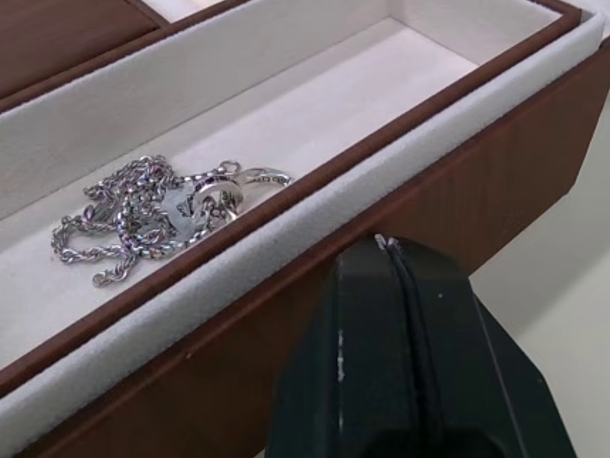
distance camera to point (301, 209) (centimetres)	9.2
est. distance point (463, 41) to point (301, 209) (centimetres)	8.4
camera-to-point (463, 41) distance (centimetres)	14.6
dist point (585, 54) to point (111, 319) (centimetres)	11.1
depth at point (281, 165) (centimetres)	13.3
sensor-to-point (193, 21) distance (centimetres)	13.3
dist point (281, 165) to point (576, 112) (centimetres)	7.3
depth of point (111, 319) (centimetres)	8.1
